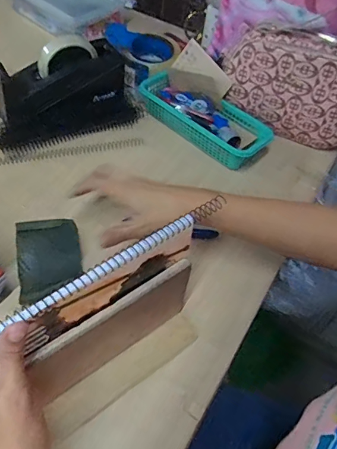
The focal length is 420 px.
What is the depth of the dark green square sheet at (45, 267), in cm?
47.9
